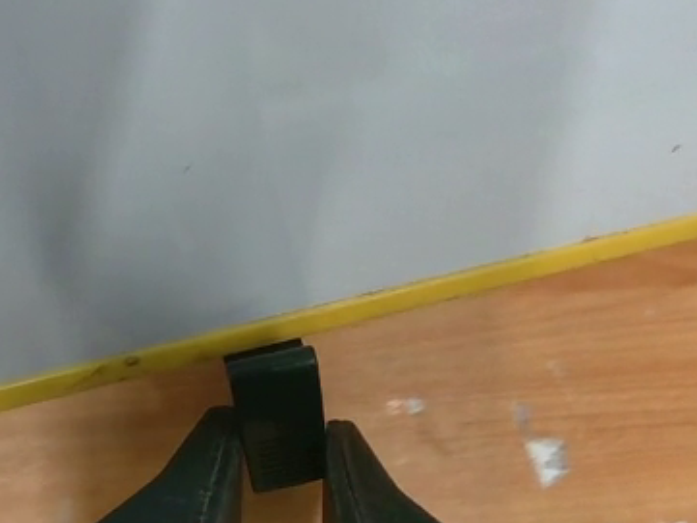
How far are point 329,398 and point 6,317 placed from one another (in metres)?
0.06

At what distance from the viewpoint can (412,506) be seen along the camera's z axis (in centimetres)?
9.9

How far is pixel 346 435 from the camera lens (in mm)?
128

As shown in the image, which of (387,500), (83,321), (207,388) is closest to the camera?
(387,500)

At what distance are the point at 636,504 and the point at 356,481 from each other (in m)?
0.09

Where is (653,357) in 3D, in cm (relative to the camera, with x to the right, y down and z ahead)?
(6.1, 2.0, 17.1)

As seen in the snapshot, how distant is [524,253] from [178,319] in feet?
0.20

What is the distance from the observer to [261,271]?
128mm

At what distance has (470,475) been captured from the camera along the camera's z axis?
0.521 feet

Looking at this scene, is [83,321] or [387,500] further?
[83,321]

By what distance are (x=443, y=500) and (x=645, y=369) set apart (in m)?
0.05

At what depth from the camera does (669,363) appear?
17.1 centimetres

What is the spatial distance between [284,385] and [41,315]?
39 millimetres

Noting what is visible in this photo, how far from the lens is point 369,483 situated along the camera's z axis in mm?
106

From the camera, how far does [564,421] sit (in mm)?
165

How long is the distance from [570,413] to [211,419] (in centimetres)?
7.3

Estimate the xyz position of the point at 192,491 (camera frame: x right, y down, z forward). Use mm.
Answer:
(-19, 28, 100)

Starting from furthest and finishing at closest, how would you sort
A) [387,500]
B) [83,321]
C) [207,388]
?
[207,388]
[83,321]
[387,500]

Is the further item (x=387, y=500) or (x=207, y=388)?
(x=207, y=388)

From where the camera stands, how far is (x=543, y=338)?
0.544 feet

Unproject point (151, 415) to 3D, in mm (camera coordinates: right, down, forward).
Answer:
(-36, 28, 146)

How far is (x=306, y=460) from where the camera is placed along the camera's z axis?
13.8 centimetres

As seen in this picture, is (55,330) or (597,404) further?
(597,404)
